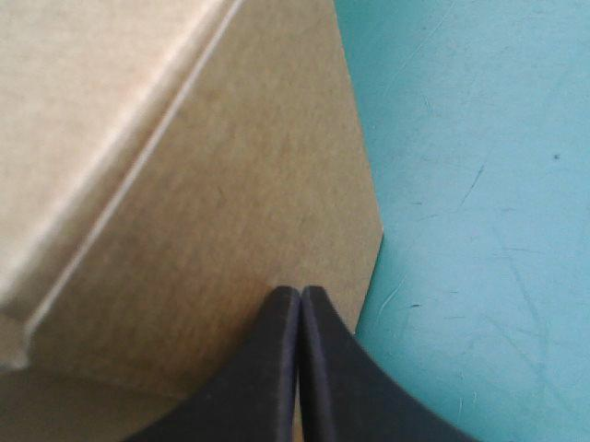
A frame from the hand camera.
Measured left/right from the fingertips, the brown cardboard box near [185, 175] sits 1.9 centimetres to the left.
